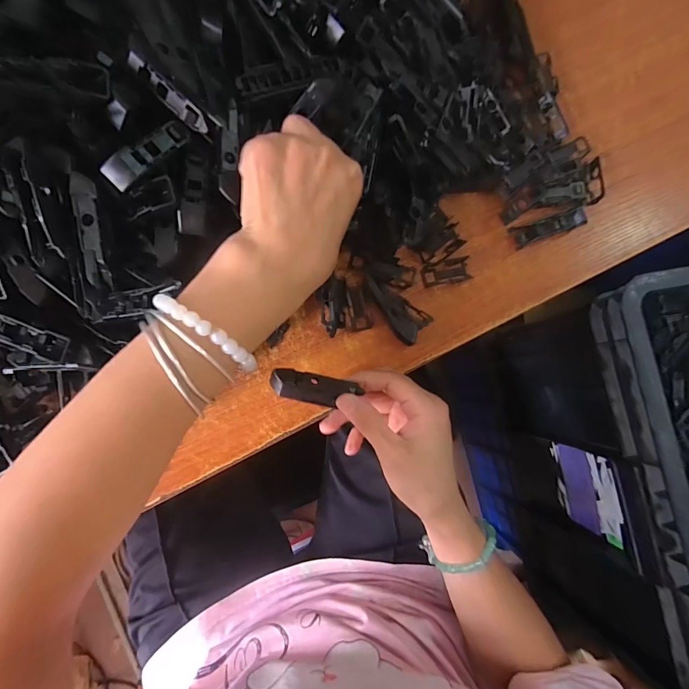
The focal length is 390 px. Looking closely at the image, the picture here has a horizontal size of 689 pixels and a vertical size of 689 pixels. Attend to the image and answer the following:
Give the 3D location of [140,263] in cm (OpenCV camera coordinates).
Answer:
(-13.0, -5.1, 24.6)

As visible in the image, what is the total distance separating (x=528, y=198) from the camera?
0.330 meters

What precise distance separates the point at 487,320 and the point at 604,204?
0.153 m

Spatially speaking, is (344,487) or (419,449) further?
(344,487)

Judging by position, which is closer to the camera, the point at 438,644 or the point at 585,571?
the point at 438,644

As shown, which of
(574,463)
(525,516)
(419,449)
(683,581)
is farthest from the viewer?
(525,516)

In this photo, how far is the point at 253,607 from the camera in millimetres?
378

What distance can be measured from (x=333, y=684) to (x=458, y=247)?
0.346 meters

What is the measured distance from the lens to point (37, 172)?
0.222m

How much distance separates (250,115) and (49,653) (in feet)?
0.997

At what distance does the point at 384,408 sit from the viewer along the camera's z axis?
12.07 inches

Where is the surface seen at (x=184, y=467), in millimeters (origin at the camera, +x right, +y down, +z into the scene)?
(-124, 96, 300)

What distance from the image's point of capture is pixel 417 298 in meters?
0.327

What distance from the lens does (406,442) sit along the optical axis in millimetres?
263

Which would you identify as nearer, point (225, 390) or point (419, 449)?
point (419, 449)

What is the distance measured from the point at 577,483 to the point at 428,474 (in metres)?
0.288

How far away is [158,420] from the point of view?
0.178m

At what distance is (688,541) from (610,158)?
0.329m

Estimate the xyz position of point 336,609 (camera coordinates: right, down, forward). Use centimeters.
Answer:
(-0.7, 23.9, 34.9)

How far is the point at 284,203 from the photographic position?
21.1 cm

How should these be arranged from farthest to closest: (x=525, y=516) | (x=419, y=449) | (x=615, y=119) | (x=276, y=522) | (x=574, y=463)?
(x=525, y=516) → (x=276, y=522) → (x=574, y=463) → (x=615, y=119) → (x=419, y=449)

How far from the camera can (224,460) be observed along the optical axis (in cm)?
30.3

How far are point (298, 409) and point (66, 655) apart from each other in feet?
0.611
